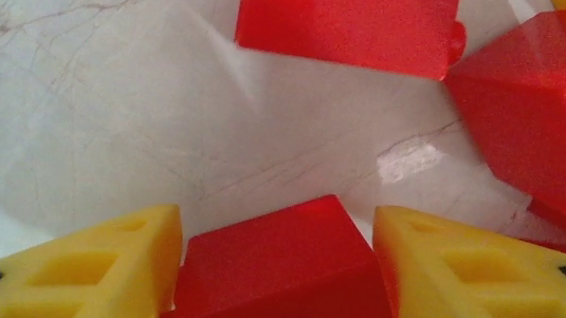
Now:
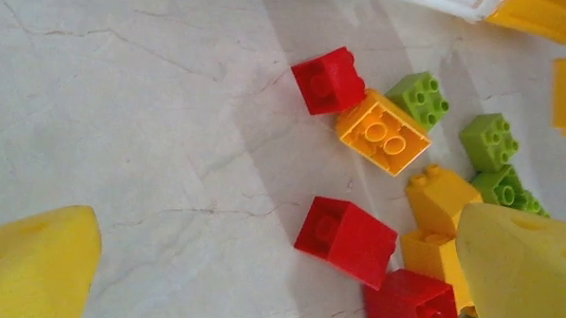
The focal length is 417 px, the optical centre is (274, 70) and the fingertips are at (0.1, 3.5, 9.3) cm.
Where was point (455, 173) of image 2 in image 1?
out of view
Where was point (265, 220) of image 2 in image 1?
[139, 8]
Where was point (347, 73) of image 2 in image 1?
out of view
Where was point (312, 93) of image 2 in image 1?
out of view
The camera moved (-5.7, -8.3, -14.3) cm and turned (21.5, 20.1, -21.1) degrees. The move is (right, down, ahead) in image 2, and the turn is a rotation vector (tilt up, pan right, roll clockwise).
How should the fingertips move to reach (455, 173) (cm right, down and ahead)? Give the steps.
In image 1: out of view, so can't triangulate
Depth ≈ 27.5 cm
Right of the camera ≈ 12.1 cm
Down from the camera ≈ 6.9 cm
From the fingertips = (right, down, depth) − fingertips = (12.1, 6.9, 27.5) − (0.1, 3.5, 9.3) = (12.0, 3.4, 18.2) cm
Would closing now pinch that exact spot? no
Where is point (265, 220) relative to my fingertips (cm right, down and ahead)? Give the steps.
In image 1: (139, 8)
Lens distortion: small
Corrected for the turn = (139, 8) rotated by (-21.5, -20.1, 21.1) degrees = (-38, 83)
Shift in x = -38 − 265 = -303 px
Pixels from centre = -38 − 274 = -312 px
Depth = (focal length × move right − pixels from centre × move ahead) / shift = (417 × (-5.7) − (-312) × (-14.3)) / (-303) = (-2376.9 − 4461.6) / (-303) = -6838.5 / (-303) = 22.6 cm
Right of the camera = (x − centre x) × depth / focal length = (265 − 274) × 22.6 / 417 = -0.5 cm
Down from the camera = (y − centre y) × depth / focal length = (220 − 70) × 22.6 / 417 = 8.1 cm
From the fingertips = (right, down, depth) − fingertips = (-0.5, 8.1, 22.6) − (0.1, 3.5, 9.3) = (-0.6, 4.6, 13.3) cm
Would closing now pinch that exact spot? no
